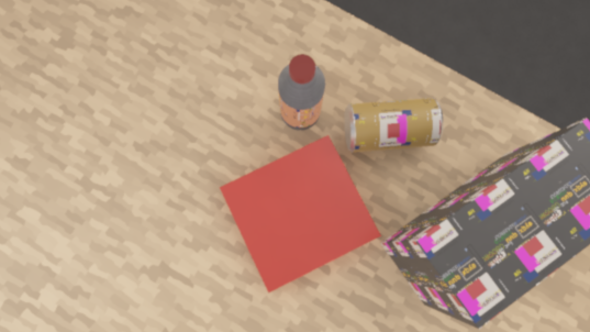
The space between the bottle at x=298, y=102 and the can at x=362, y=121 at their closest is 3.3 centimetres.
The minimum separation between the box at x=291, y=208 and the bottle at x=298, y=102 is 2.6 centimetres.
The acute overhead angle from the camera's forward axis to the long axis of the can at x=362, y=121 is 85 degrees.
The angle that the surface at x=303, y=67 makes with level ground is 0 degrees.
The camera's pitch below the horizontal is 79 degrees.
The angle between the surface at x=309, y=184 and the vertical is 90 degrees.
